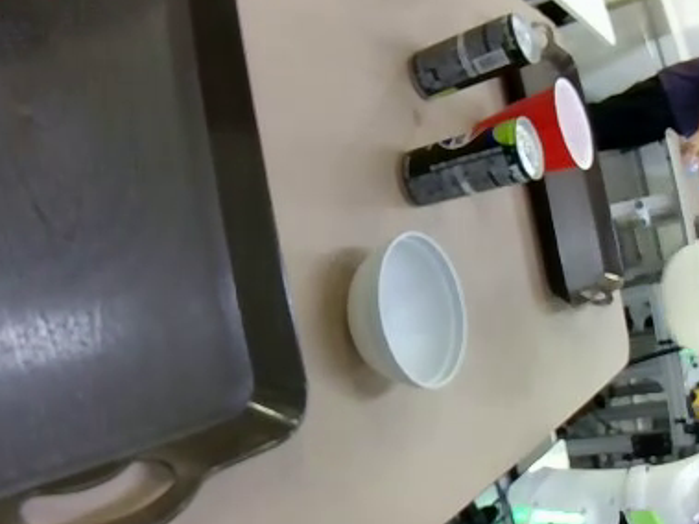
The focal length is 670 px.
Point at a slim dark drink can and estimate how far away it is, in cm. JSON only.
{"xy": [497, 155], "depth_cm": 51.6}
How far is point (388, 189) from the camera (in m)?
0.552
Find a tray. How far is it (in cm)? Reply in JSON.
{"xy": [50, 312], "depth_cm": 27.9}
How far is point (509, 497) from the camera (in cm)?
95.6
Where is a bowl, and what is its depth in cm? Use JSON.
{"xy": [406, 312], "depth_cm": 51.7}
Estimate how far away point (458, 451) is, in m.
0.575
